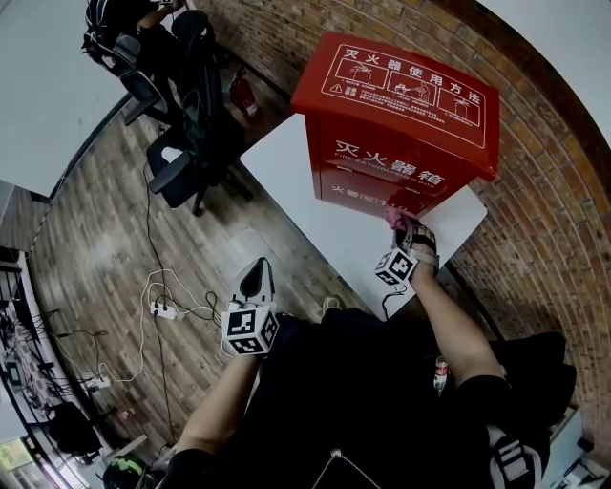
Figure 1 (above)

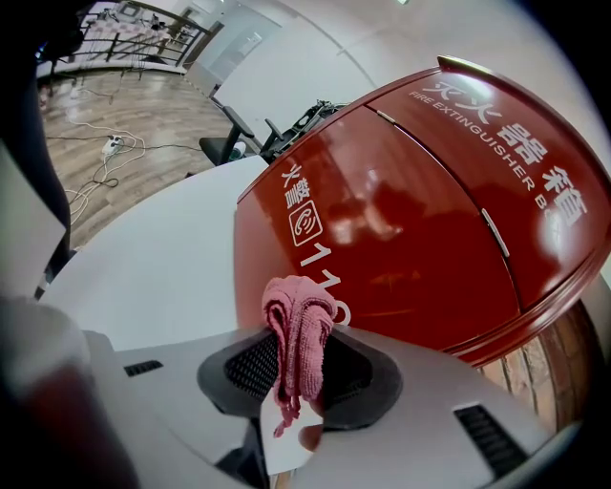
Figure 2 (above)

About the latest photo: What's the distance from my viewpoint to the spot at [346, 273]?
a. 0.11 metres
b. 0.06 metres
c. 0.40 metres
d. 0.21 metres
a. 0.11 metres
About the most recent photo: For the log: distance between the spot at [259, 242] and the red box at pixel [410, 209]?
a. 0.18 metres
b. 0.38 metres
a. 0.18 metres
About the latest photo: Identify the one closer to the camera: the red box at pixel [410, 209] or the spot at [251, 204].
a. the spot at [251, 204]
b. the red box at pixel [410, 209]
b. the red box at pixel [410, 209]
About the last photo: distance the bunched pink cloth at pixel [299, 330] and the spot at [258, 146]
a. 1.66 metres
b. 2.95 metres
b. 2.95 metres
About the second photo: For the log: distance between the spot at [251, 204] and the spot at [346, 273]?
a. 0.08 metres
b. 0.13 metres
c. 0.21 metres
c. 0.21 metres
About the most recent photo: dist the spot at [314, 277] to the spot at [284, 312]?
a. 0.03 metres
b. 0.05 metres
b. 0.05 metres
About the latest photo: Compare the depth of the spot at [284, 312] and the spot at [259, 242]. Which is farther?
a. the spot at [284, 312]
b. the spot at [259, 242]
b. the spot at [259, 242]
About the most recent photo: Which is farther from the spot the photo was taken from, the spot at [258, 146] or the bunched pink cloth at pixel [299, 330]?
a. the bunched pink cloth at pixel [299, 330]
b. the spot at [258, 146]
b. the spot at [258, 146]
